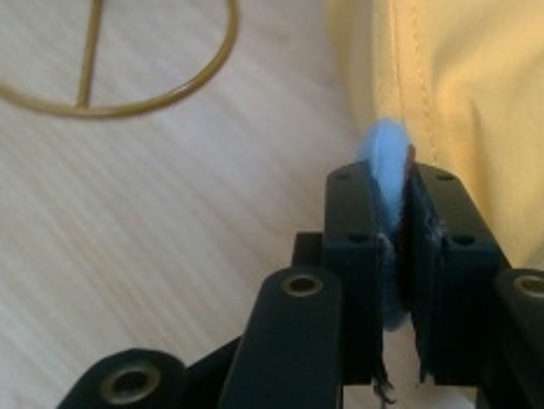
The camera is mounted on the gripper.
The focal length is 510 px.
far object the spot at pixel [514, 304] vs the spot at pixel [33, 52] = spot at pixel [33, 52]
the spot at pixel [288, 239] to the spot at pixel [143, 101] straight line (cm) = 11
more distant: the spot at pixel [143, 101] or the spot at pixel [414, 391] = spot at pixel [143, 101]
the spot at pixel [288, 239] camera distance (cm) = 27
